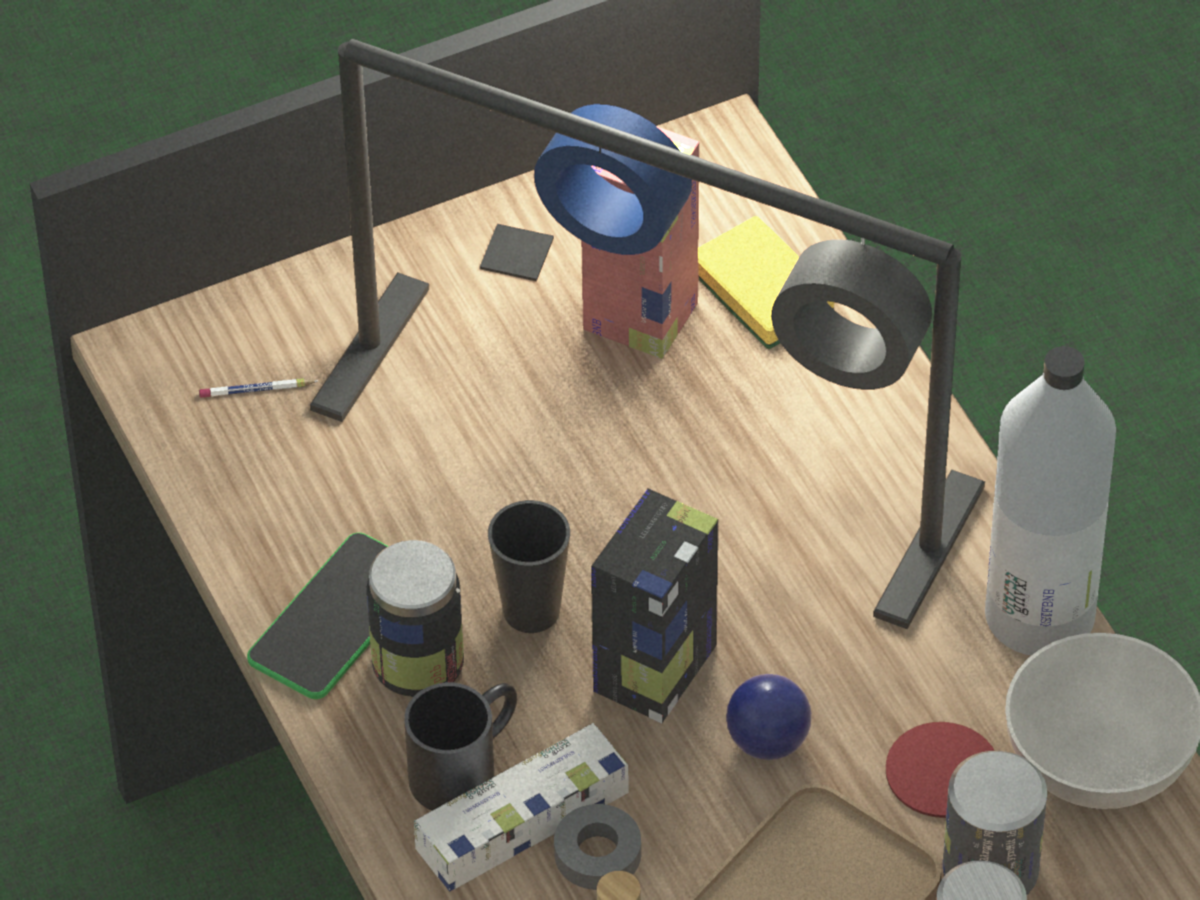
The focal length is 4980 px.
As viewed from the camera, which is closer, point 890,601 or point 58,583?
point 890,601

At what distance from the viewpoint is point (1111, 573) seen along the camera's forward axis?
485.1 centimetres

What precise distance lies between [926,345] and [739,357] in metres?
0.915

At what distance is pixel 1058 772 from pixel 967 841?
0.161 metres

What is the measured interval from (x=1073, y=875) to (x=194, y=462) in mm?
808

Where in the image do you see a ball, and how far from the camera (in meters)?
(768, 716), 3.840 meters

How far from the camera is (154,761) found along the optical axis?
15.290 ft

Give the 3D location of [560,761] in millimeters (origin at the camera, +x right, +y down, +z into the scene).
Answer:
(-30, 240, 3842)

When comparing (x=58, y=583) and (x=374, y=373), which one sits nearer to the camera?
(x=374, y=373)

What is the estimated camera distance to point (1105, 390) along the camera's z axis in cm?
499.7

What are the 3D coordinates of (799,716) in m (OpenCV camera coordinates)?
(0.154, 0.206, 3.849)

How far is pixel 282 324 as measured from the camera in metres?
4.175

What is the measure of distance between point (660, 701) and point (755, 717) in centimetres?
8.7

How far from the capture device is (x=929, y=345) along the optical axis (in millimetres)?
5037

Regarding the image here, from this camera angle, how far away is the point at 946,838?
3776 millimetres

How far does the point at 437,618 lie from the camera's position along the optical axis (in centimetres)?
385.4

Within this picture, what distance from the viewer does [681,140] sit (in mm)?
4030

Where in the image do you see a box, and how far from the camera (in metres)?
(519, 806), 3.816 metres

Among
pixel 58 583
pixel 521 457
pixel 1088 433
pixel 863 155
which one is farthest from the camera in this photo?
pixel 863 155
